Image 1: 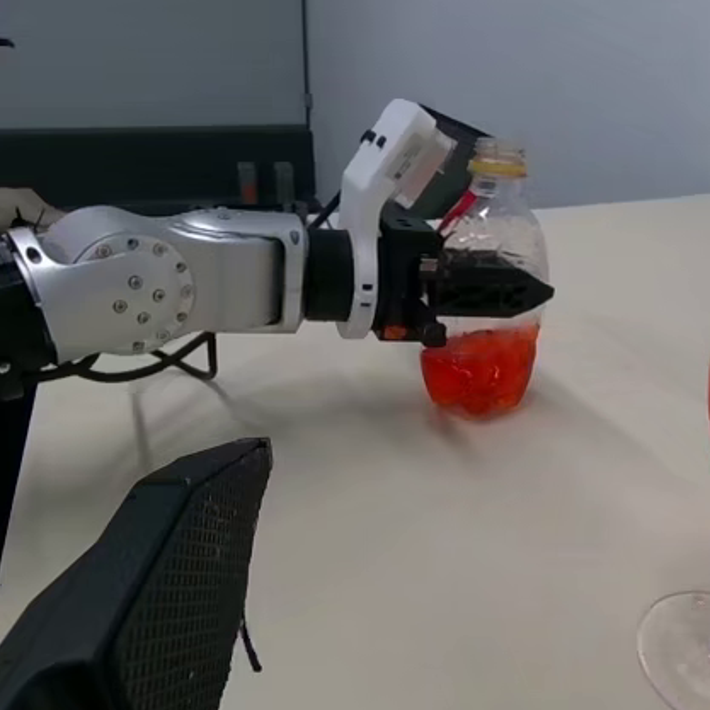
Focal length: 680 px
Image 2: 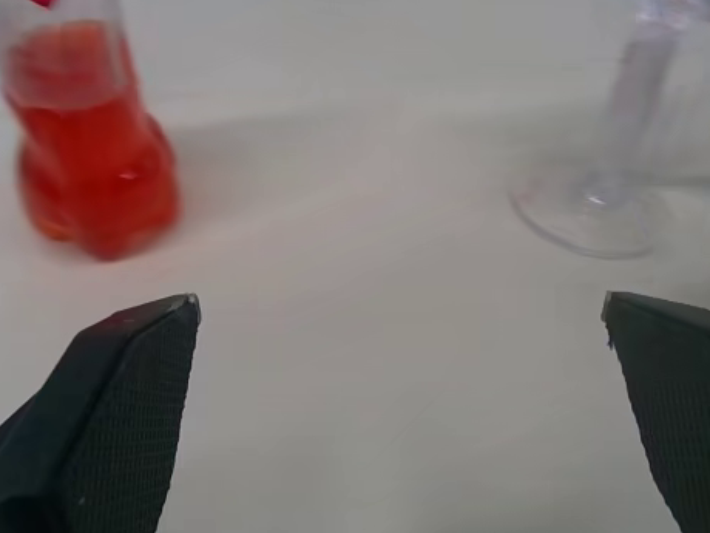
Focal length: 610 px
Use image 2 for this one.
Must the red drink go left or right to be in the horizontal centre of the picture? Right
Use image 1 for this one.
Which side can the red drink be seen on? Right
